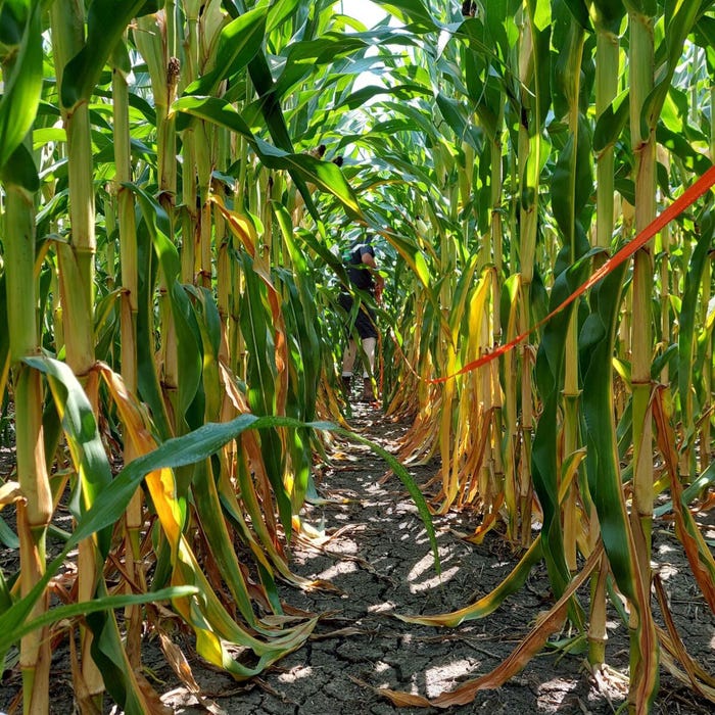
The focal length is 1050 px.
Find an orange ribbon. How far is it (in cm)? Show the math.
Position in the image: (603, 269)
Edge pixels: (433, 383), (713, 179)
Apparent size = √((713 - 433)² + (383 - 179)²) = 346 px
Real size ≈ 62.5 cm
Depth = focal length × real size / apparent size = 1050 × 62.5 / 346 = 189.7 cm
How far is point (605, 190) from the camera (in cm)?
287.3
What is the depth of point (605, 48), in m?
2.827
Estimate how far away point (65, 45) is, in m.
2.512
